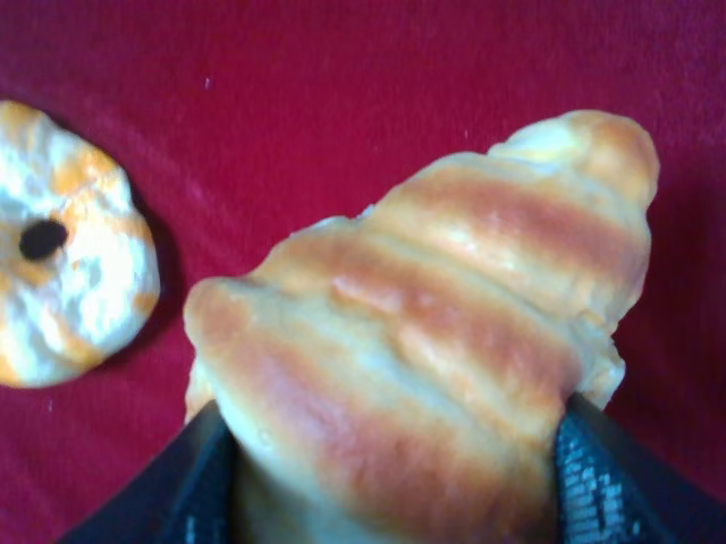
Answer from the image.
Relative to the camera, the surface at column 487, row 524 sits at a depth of 89 millimetres.
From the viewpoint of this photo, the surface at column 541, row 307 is 105 millimetres away.
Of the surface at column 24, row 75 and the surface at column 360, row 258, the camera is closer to the surface at column 360, row 258.
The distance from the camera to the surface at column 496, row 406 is 94 millimetres.
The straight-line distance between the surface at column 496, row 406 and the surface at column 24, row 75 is 251 millimetres.
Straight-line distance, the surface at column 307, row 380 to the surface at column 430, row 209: 35 millimetres.
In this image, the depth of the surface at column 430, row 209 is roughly 109 millimetres.
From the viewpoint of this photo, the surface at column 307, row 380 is 91 millimetres away.
